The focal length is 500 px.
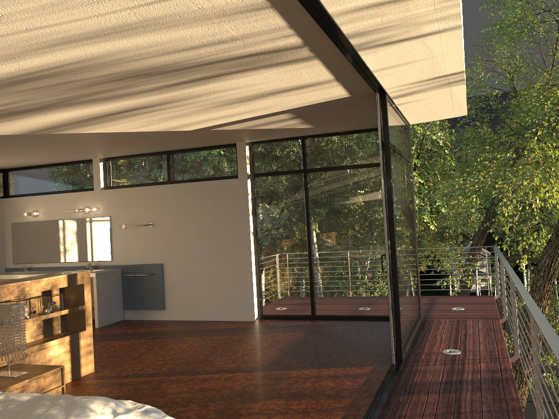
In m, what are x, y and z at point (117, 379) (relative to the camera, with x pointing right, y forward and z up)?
(-1.47, 4.67, -1.55)

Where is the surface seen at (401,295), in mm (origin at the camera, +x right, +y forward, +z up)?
(1168, 4723, -820)

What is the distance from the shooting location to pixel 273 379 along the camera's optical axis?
14.2 ft

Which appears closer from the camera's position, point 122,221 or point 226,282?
point 226,282

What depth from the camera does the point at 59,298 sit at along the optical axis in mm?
4675

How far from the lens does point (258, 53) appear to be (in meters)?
3.15

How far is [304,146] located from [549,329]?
476cm

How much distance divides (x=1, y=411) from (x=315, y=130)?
4.43 m

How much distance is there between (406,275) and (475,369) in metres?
1.25

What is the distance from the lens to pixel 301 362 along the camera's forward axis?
4.77m

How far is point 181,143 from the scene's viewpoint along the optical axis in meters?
6.17

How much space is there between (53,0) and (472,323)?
5.37 meters

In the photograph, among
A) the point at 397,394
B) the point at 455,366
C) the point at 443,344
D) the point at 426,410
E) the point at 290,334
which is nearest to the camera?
the point at 426,410

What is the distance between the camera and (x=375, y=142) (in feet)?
21.0

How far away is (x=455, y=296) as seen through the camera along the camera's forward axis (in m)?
7.70

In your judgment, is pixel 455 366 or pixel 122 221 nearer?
pixel 455 366

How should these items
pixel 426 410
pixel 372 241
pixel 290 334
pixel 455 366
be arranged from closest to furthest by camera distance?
pixel 426 410 → pixel 455 366 → pixel 290 334 → pixel 372 241

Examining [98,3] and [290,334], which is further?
[290,334]

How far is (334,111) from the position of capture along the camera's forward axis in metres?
4.97

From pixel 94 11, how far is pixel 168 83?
1.06 metres

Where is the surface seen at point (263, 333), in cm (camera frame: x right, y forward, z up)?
(-19, 611, -151)

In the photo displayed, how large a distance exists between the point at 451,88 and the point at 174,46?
3239 millimetres

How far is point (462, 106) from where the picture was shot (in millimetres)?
5990
